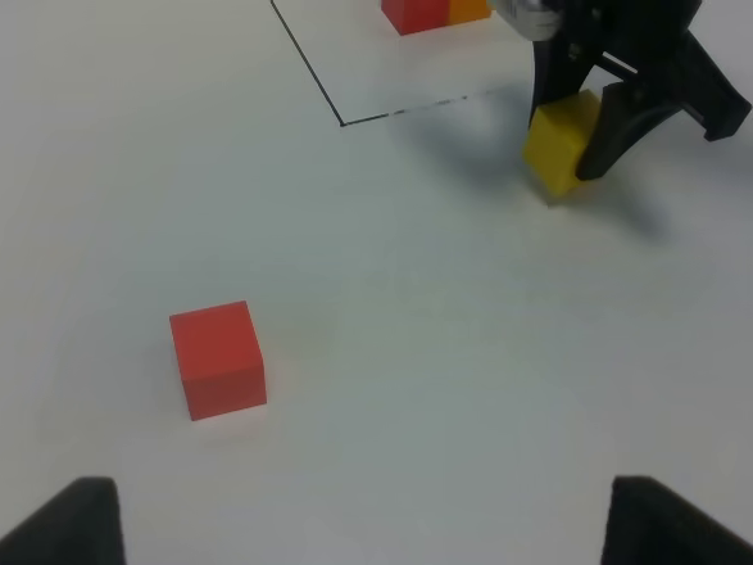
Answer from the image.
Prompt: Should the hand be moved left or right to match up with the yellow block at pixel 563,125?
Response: The yellow block at pixel 563,125? right.

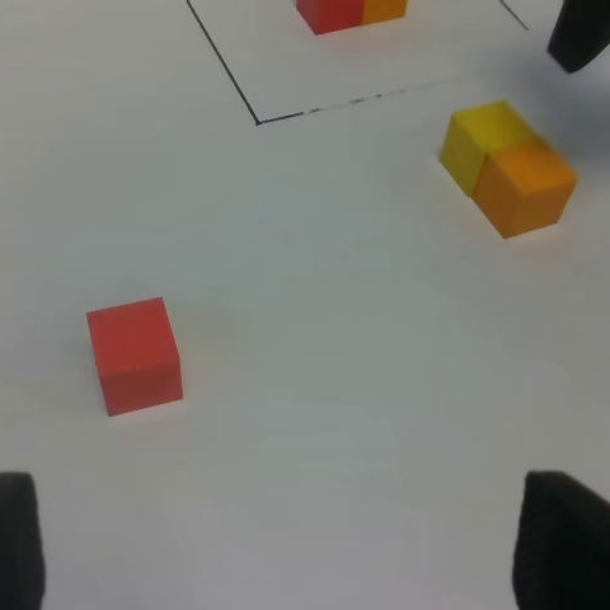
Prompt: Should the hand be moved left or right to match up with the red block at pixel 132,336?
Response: The red block at pixel 132,336? left.

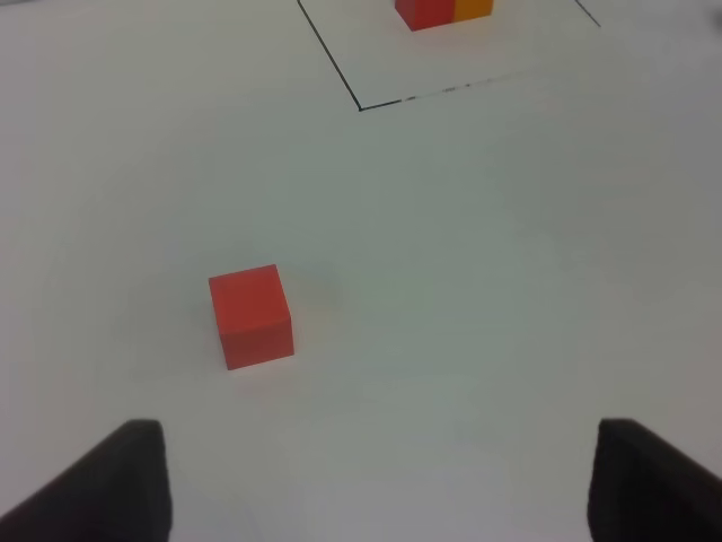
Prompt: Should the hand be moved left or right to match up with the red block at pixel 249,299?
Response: The red block at pixel 249,299? left.

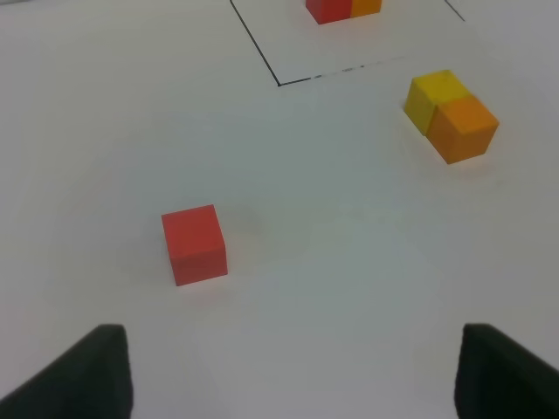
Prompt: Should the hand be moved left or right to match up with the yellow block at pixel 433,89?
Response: The yellow block at pixel 433,89? right.

